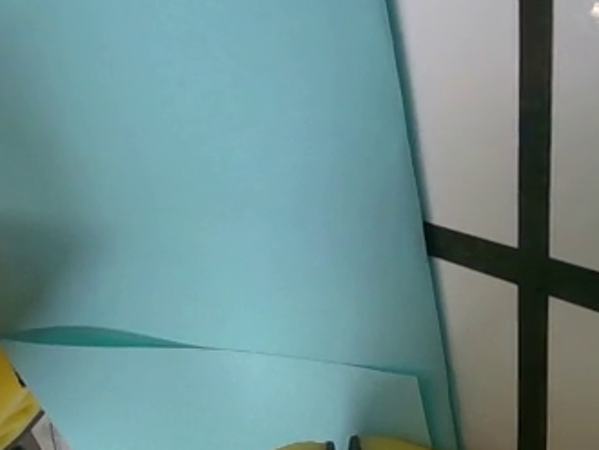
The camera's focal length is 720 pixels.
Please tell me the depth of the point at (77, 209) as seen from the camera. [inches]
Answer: 5.2 inches.
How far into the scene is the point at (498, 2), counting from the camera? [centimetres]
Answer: 6.8 centimetres.
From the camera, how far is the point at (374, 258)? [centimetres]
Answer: 8.8 centimetres.
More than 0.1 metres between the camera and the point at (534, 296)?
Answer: No.
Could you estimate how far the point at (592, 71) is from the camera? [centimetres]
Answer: 6.1 centimetres.
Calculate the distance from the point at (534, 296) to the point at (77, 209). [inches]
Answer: 3.5 inches.
